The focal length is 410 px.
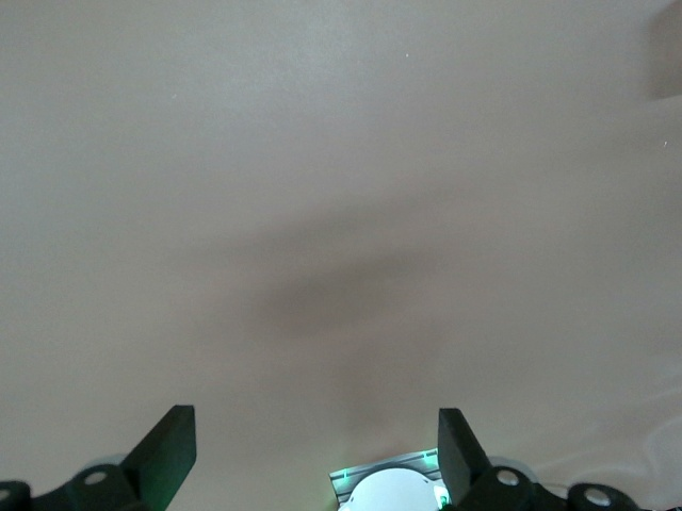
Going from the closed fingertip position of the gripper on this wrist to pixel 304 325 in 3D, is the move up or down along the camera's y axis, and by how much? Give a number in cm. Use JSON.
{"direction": "down", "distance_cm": 3.0}

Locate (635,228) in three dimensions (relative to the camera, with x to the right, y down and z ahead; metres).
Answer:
(0.402, -0.044, 0.565)

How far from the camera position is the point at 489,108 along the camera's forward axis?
501 mm

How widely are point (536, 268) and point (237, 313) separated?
1.384 ft

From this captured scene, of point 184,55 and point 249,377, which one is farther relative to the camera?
point 249,377

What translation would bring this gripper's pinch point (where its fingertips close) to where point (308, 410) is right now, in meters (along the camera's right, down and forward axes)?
(-0.045, 0.168, 0.468)

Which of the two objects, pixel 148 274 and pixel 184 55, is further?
pixel 148 274

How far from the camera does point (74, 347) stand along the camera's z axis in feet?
1.880

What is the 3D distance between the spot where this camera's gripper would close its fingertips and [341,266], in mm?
397

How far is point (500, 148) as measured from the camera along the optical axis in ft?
1.698

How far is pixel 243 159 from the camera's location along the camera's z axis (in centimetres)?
50.3

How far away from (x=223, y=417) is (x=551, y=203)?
0.564 meters

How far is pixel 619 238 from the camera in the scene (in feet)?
1.865

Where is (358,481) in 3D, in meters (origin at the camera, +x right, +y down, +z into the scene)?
(0.024, 0.371, 0.686)

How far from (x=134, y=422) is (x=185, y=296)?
0.757 feet

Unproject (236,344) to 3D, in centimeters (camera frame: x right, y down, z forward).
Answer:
(-15.4, 12.0, 58.7)

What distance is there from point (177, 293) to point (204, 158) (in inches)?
7.32

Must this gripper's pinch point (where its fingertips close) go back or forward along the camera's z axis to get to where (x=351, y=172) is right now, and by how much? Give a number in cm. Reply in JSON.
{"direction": "forward", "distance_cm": 35.2}

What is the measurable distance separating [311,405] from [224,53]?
0.492 metres

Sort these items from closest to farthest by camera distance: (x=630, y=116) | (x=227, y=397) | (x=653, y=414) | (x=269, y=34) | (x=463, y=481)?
1. (x=463, y=481)
2. (x=269, y=34)
3. (x=630, y=116)
4. (x=227, y=397)
5. (x=653, y=414)

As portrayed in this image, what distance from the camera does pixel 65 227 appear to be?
51.7 centimetres

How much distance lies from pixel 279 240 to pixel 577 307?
43.9 centimetres

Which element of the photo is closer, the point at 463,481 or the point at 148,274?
the point at 463,481

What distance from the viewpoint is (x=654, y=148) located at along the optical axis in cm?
52.9

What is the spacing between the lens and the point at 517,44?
0.478 m

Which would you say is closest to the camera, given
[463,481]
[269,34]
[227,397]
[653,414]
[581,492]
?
[581,492]

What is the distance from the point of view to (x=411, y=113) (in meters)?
0.497
